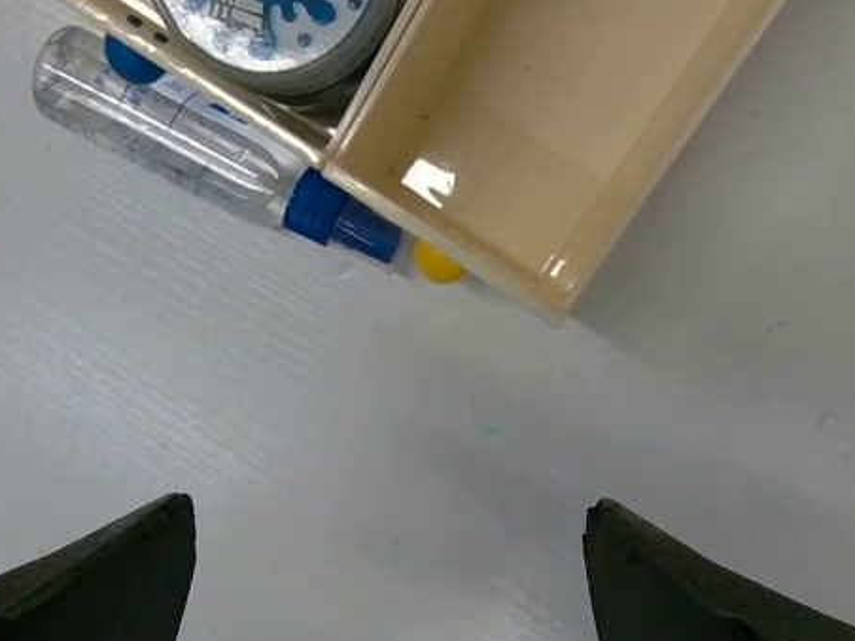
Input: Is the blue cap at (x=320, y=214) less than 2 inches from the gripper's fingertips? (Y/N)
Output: N
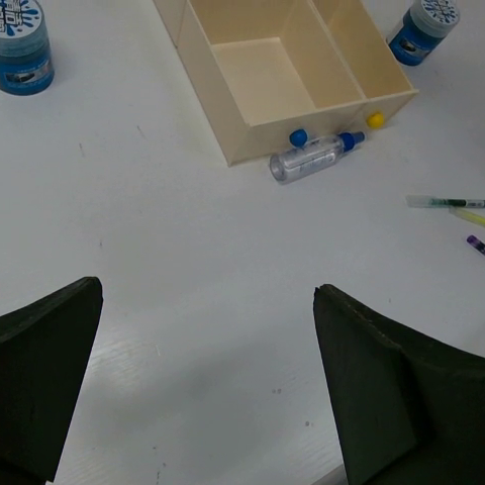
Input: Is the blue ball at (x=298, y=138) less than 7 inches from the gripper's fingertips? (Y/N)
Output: N
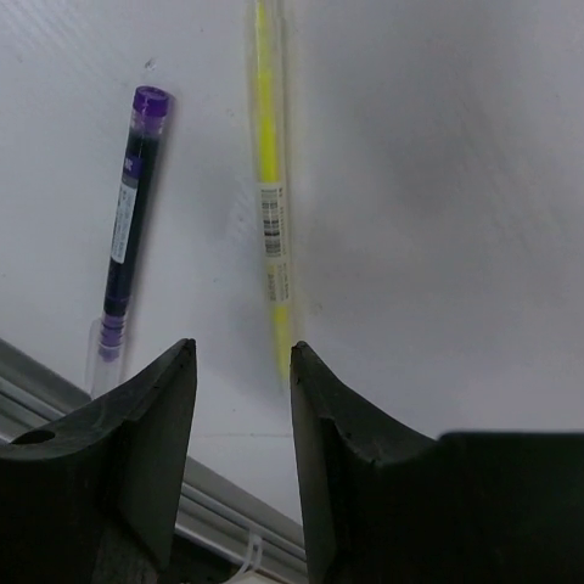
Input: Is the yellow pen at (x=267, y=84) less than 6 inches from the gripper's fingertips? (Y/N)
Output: Y
